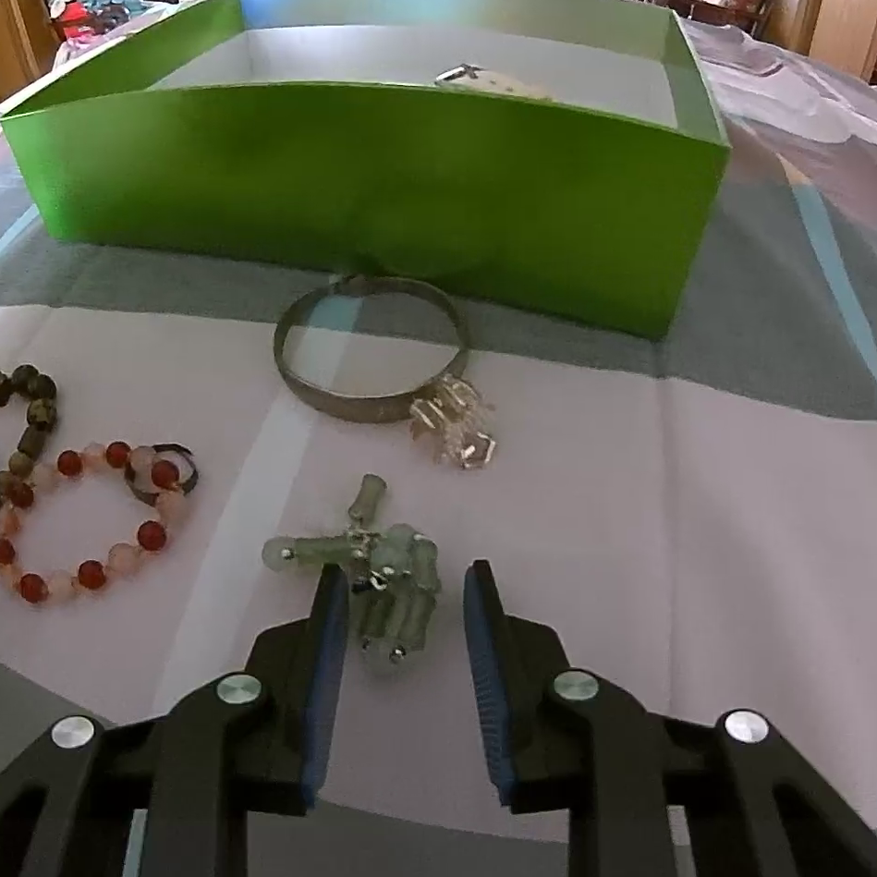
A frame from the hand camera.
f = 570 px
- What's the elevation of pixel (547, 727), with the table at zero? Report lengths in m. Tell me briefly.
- Measured up from the table, pixel (547, 727) is at 0.04 m.
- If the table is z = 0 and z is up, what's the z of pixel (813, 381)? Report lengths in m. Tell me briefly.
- Pixel (813, 381) is 0.00 m above the table.
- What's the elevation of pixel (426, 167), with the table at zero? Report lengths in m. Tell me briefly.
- Measured up from the table, pixel (426, 167) is at 0.05 m.
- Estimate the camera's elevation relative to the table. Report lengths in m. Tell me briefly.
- The camera is 0.13 m above the table.
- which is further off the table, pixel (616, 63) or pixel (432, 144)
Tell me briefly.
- Of pixel (616, 63) and pixel (432, 144), pixel (432, 144) is higher.
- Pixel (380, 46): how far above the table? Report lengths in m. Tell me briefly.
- Relative to the table, the height of pixel (380, 46) is 0.03 m.
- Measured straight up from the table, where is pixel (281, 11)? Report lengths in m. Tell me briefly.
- Pixel (281, 11) is 0.05 m above the table.
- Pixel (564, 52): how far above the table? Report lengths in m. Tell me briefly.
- Measured up from the table, pixel (564, 52) is at 0.03 m.
